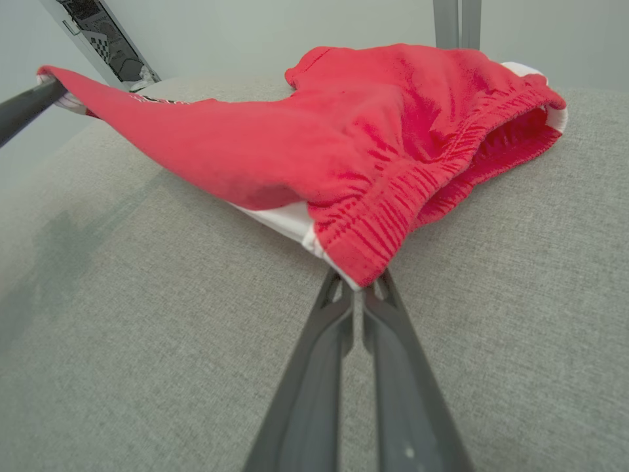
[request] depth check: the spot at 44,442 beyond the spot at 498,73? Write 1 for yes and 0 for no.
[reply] 1
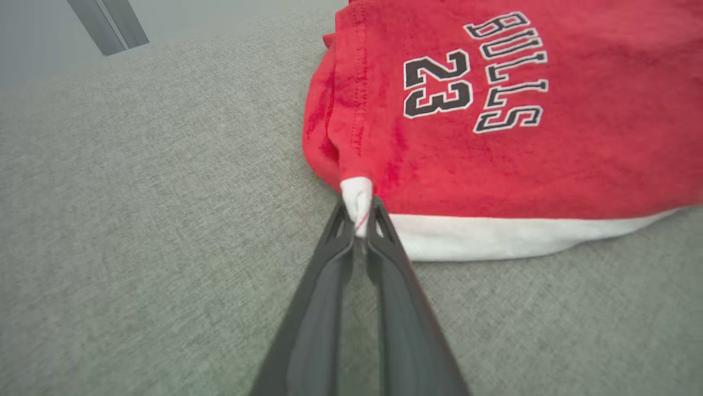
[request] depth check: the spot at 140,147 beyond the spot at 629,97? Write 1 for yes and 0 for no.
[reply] 1
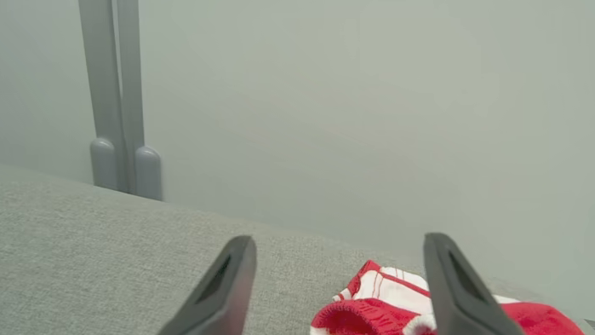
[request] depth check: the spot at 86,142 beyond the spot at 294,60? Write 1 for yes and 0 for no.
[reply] 1
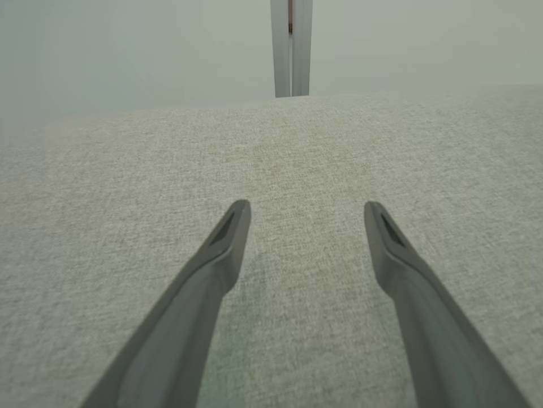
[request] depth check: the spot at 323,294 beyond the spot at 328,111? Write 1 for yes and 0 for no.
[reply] 0
